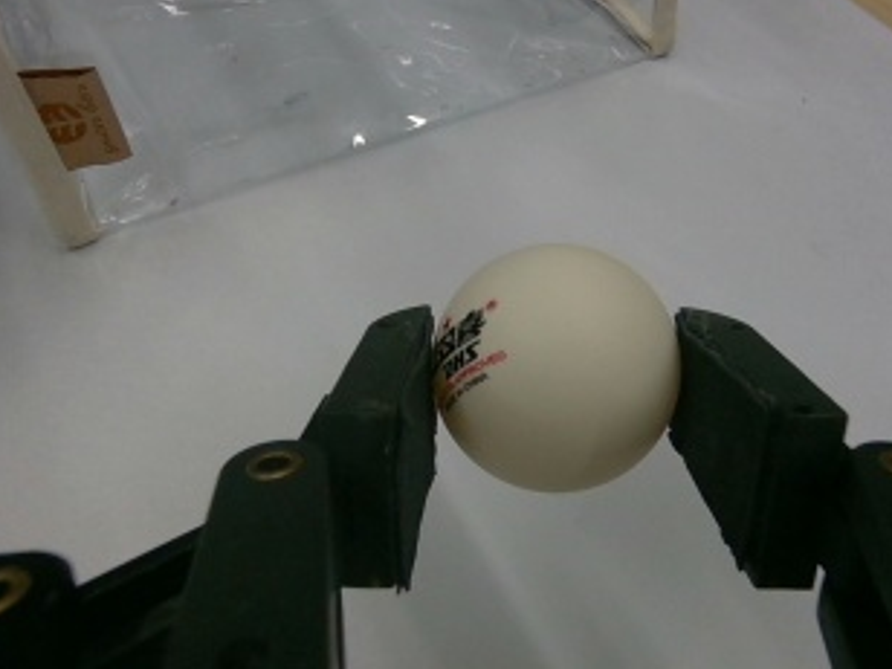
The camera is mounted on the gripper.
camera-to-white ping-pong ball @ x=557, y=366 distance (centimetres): 7.1
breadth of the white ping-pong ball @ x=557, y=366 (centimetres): 3.1
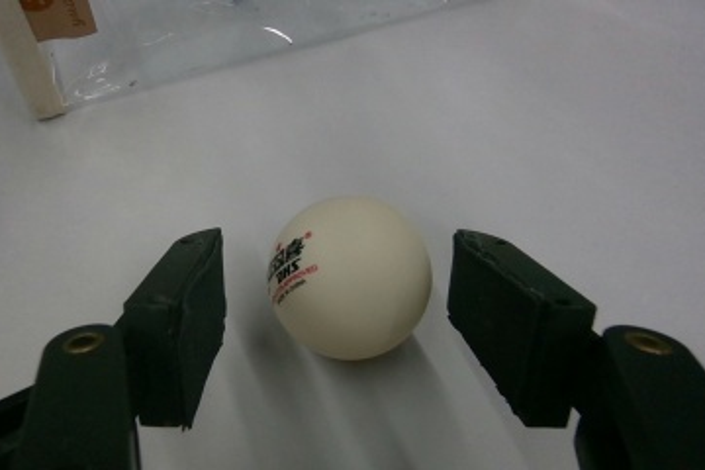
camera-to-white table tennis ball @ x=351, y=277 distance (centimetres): 8.8
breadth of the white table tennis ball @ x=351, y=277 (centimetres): 3.7
